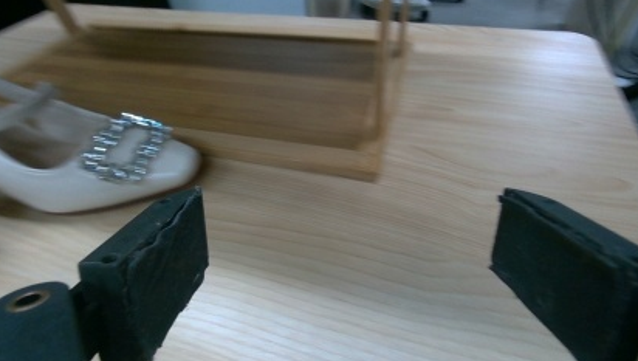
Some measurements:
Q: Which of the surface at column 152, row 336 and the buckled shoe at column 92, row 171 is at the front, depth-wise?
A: the surface at column 152, row 336
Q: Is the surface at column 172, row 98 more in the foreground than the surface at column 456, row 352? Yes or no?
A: no
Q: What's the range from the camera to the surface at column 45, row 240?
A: 22.9 centimetres
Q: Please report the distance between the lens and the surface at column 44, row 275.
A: 21.0 centimetres
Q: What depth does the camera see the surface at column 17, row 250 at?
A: 22.6 centimetres
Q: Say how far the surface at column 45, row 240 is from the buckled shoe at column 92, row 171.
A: 6.4 centimetres
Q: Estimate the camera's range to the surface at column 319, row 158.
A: 24.8 centimetres
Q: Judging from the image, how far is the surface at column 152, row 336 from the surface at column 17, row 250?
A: 23.5 centimetres
